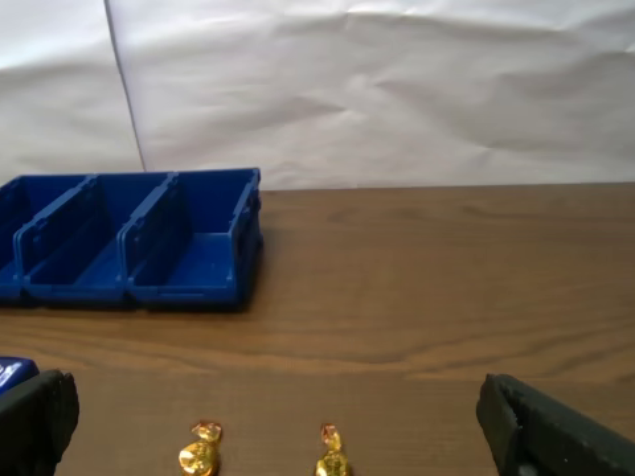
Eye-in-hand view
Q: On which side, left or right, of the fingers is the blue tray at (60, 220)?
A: Left, no doubt.
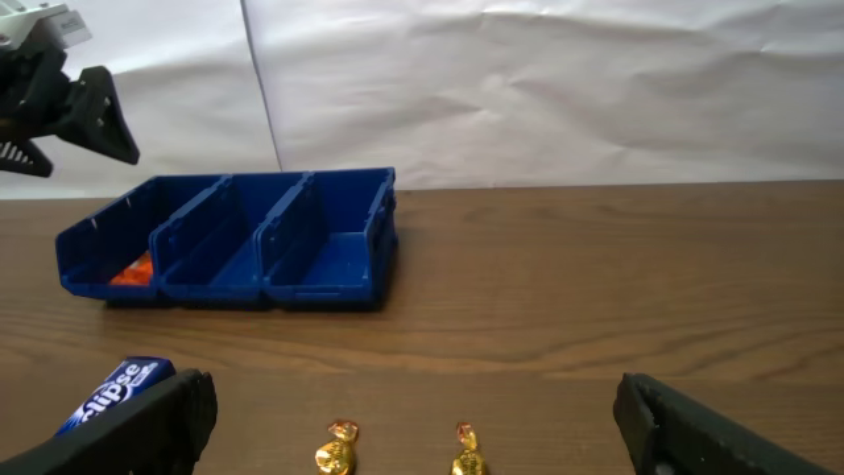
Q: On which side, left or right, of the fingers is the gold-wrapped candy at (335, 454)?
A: Left, no doubt.
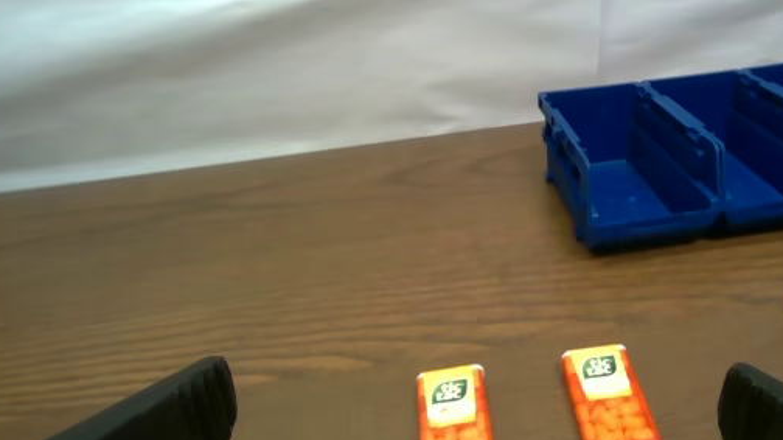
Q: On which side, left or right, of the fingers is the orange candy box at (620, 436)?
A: Right, no doubt.
